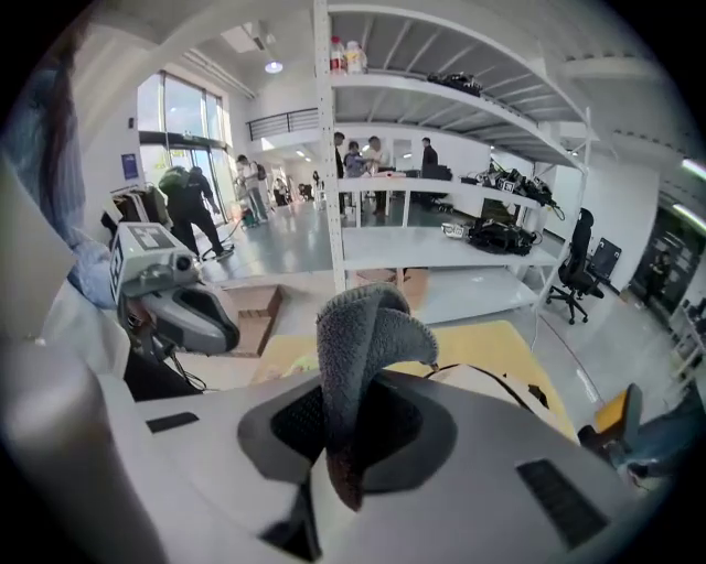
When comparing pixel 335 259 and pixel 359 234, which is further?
pixel 359 234

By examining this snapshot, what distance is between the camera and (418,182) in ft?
1.973

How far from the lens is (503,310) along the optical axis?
115.5cm

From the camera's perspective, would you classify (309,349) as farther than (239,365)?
No

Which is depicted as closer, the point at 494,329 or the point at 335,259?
the point at 494,329

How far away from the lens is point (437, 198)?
4.049 metres

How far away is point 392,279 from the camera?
4.364ft

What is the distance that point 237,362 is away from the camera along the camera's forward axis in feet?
3.499

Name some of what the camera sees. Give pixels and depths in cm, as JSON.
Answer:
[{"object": "cloth", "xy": [360, 353], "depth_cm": 7.3}]

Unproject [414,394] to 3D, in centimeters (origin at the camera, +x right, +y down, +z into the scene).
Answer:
(2.9, 5.0, 6.7)

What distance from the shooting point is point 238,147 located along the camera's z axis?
4.134 meters

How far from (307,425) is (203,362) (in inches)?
64.92

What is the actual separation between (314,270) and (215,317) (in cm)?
149.2

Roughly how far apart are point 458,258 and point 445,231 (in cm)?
33.6

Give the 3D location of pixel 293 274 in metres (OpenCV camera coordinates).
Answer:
(-0.550, -0.112, 1.543)

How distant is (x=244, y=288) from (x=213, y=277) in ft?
2.121

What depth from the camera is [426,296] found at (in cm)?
129.5

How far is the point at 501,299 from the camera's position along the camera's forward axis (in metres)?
1.208
